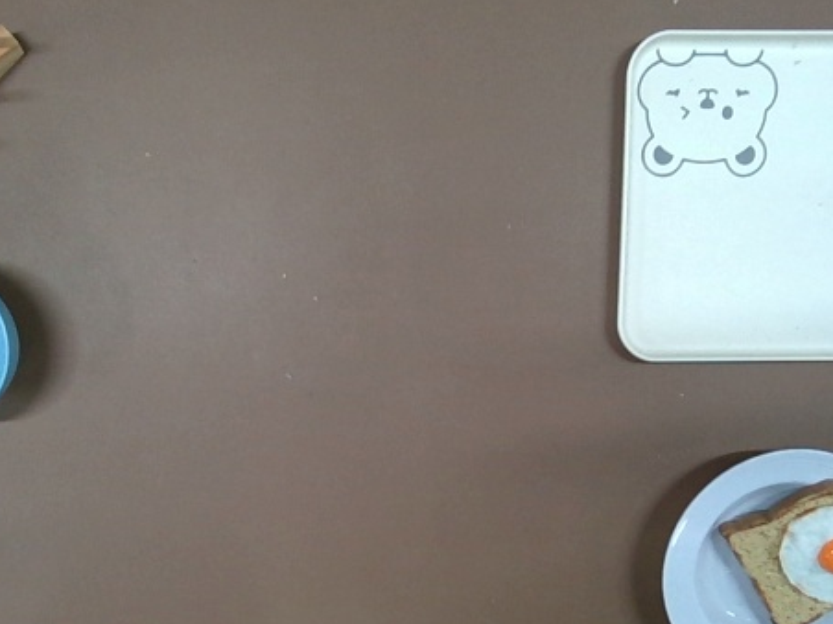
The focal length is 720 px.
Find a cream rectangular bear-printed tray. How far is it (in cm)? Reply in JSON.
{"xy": [804, 197], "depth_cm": 59.9}
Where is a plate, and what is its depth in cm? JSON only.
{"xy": [717, 615], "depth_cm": 63.7}
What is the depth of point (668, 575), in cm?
61.8
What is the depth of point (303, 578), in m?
0.643
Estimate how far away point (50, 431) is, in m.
0.619
